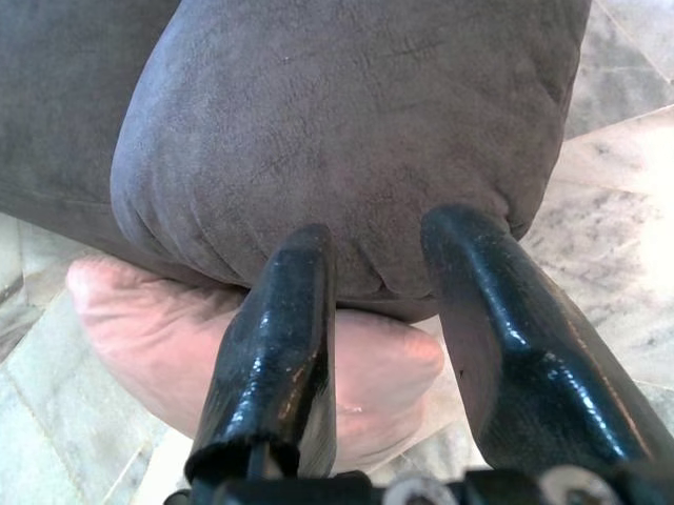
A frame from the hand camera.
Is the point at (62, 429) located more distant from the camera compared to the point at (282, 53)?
yes
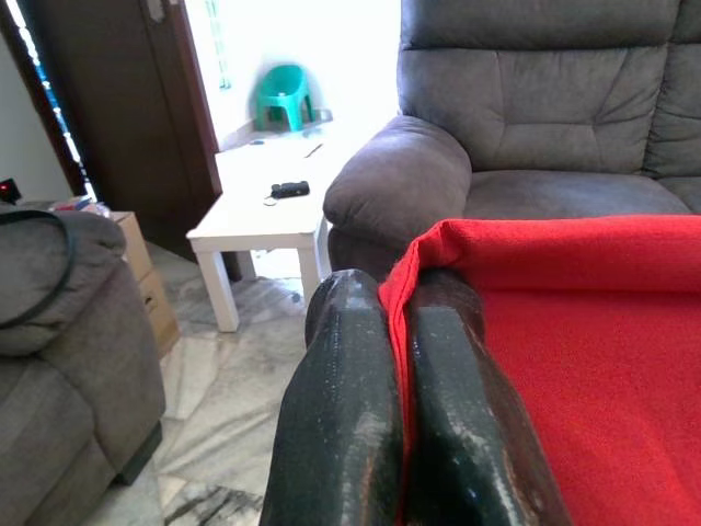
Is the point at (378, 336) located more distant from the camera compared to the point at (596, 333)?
no
